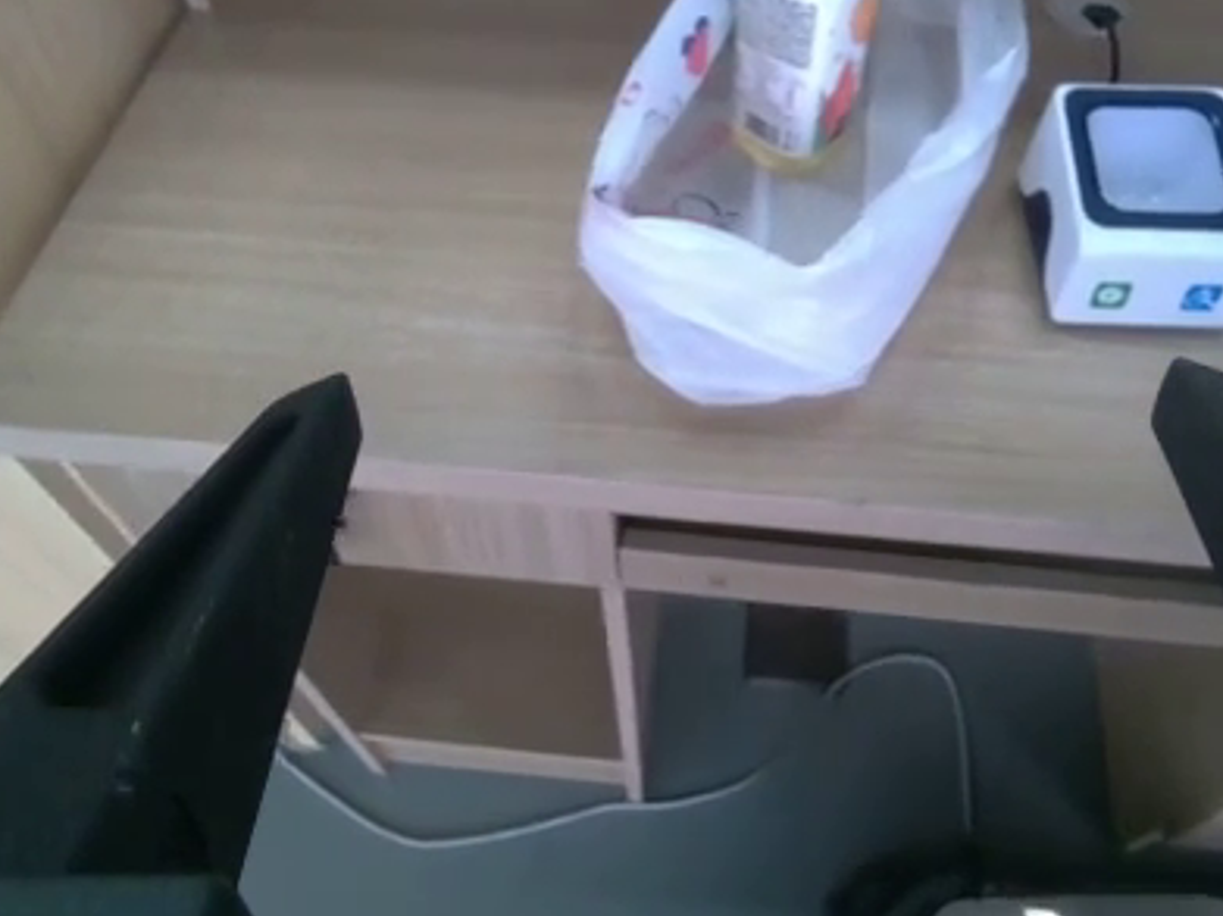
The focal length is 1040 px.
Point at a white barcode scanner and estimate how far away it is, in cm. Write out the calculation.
Location: (1146, 223)
Opposite edges: (1146, 89), (1146, 326)
Apparent size = 326 - 89 = 237 px
True size: about 12.4 cm
Depth = focal length * true size / apparent size = 1040 * 12.4 / 237 = 54.4 cm
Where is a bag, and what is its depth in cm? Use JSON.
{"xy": [764, 270], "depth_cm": 43.3}
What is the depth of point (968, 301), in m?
0.544
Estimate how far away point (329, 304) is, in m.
0.541
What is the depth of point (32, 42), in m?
0.564
